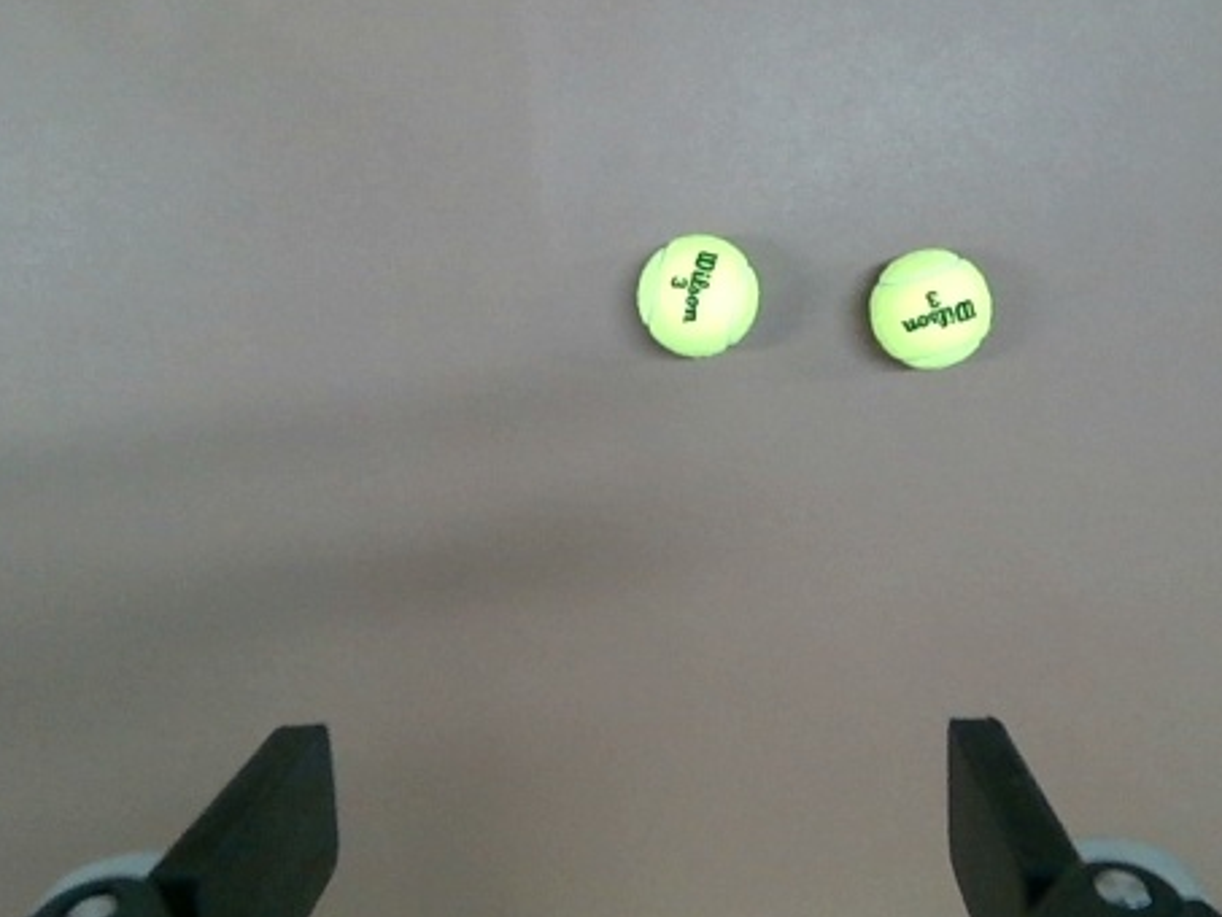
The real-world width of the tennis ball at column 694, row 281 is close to 6.6 cm.
